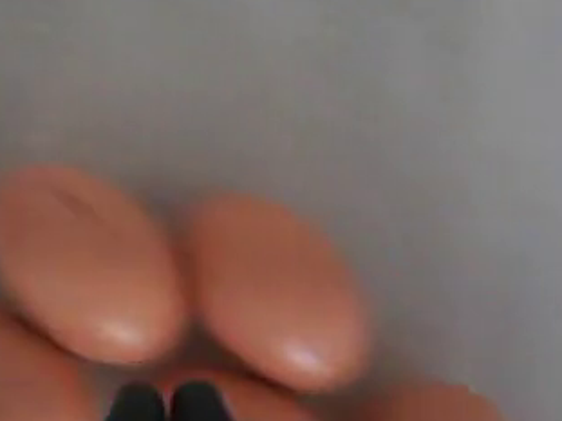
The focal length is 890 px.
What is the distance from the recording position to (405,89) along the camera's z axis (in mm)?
291

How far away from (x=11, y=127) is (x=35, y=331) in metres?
0.062

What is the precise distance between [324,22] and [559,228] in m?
0.104

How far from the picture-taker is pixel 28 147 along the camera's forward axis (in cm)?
25.4

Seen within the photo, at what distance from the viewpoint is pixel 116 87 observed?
0.859 ft

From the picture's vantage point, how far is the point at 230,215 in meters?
0.232

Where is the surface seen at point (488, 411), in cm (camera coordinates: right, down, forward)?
(5.7, 5.6, 25.8)

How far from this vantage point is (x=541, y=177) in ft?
1.006

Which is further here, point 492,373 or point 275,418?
point 492,373

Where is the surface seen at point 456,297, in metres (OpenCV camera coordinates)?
(0.056, 0.028, 0.298)

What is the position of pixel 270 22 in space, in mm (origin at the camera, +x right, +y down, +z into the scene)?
(-3, -58, 277)

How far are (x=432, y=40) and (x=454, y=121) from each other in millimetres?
27

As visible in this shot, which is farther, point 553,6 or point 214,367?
point 553,6

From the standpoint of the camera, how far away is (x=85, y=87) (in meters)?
0.259

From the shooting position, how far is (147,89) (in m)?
0.265

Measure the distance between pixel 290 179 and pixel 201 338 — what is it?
2.39 inches

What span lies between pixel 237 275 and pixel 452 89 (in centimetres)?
11.0

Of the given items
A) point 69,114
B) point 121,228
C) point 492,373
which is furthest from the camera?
point 492,373

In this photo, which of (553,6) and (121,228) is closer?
(121,228)

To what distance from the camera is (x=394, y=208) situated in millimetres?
291

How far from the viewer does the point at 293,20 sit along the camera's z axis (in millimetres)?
279

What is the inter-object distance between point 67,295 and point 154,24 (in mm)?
95

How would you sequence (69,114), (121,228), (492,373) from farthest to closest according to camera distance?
(492,373) > (69,114) > (121,228)
